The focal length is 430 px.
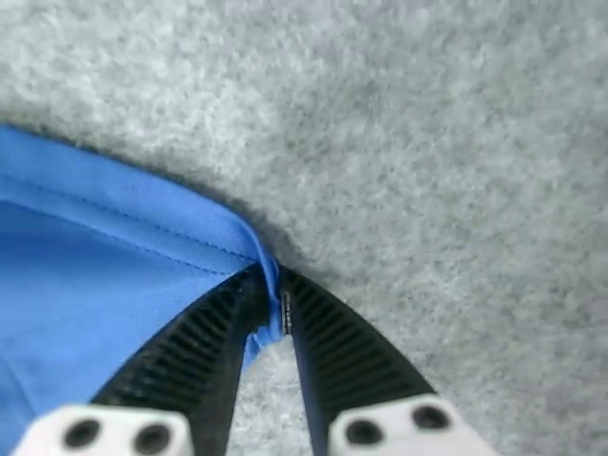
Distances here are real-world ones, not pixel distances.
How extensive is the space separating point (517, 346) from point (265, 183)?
0.087 m

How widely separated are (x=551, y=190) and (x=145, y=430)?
0.341 feet

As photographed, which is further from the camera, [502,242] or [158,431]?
[502,242]

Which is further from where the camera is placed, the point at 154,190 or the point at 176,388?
the point at 154,190

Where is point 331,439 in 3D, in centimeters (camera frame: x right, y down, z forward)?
(0.6, 3.7, 7.5)

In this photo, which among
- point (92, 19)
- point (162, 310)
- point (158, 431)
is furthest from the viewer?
point (162, 310)

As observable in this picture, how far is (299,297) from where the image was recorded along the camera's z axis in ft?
0.371

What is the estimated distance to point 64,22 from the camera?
0.103m

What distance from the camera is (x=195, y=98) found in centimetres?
10.6

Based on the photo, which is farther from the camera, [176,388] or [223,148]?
[223,148]

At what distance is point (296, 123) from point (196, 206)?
0.035m

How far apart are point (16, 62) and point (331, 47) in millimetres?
80

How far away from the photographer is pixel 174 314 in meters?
0.125

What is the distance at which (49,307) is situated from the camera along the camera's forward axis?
127 millimetres

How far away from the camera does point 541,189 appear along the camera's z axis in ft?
0.352

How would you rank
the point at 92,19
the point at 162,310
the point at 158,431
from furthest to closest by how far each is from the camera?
the point at 162,310 > the point at 92,19 > the point at 158,431

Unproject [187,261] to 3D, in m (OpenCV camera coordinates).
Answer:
(-0.031, 0.011, 0.120)

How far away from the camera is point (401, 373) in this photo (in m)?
0.089

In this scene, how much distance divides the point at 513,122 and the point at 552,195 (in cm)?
2.2

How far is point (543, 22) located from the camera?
93 mm

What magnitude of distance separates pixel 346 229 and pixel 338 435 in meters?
0.055

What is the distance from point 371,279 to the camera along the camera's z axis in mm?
122

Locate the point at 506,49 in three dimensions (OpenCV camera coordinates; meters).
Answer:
(0.046, -0.038, 0.096)
